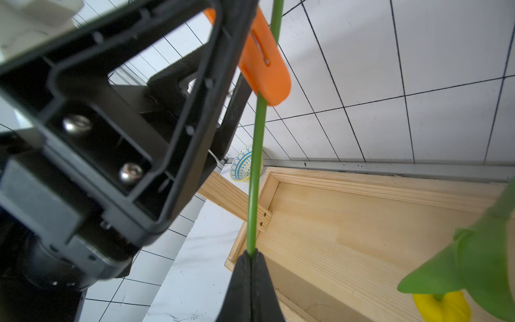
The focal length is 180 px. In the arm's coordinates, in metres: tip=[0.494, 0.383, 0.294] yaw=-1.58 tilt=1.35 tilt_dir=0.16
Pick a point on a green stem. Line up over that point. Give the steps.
Green stem: at (254, 177)
Spot straight below the gripper: (252, 263)
Gap right in the image: about 0.024 m
Gap up in the image: about 0.023 m
Image right, in the arm's axes = (cos(yaw), sin(yaw)) = (cos(-1.58), sin(-1.58)) = (-0.009, -1.000)
Image up, in the arm's axes = (-sin(yaw), cos(yaw)) = (1.000, -0.009)
Move = gap right * image right + gap up * image up = 0.024 * (-0.009, -1.000) + 0.023 * (1.000, -0.009) = (0.023, -0.024) m
Goal = tip + move = (0.494, 0.383) + (0.023, -0.024) = (0.517, 0.359) m
Length of the move = sqrt(0.023^2 + (-0.024)^2) = 0.033 m
Already lined up (within 0.02 m)? 0.033 >= 0.02, so no
